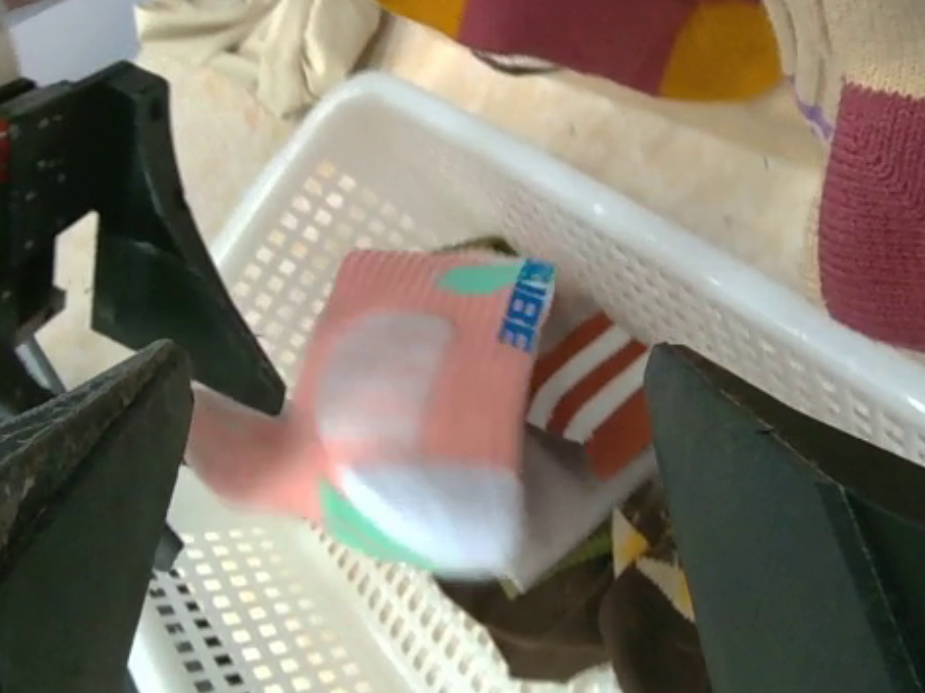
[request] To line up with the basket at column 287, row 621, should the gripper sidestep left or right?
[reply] left
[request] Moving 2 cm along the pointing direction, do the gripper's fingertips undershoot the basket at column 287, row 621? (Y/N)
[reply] Y
